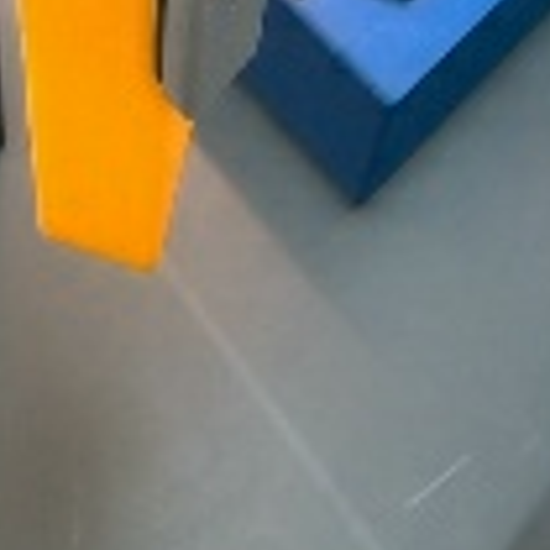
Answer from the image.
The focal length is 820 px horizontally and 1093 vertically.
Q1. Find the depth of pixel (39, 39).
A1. 5.7 inches.

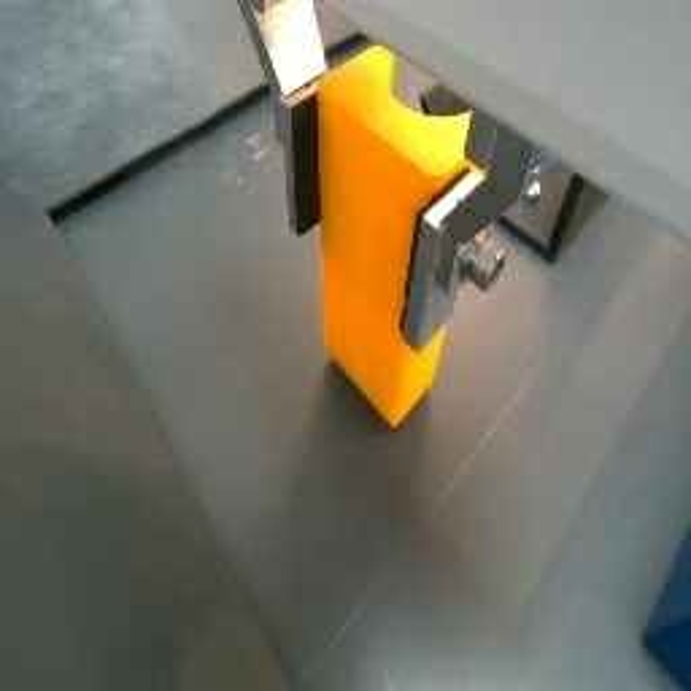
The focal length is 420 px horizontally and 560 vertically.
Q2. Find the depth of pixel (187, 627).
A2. 5.1 inches.

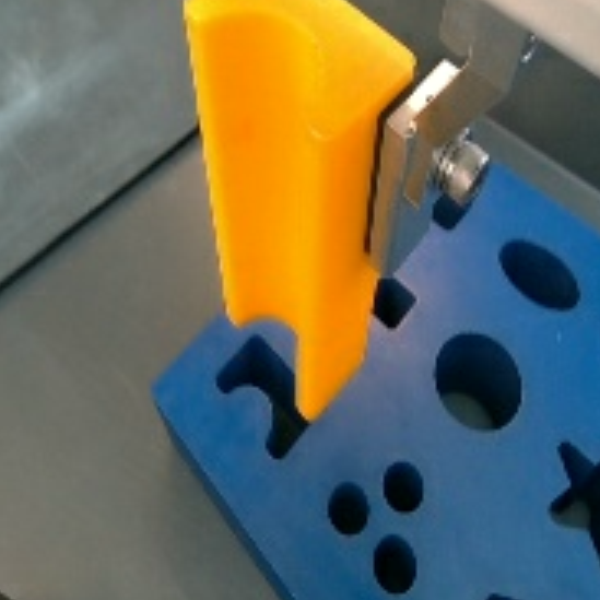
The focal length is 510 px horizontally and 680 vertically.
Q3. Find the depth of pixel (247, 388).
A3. 10.4 inches.

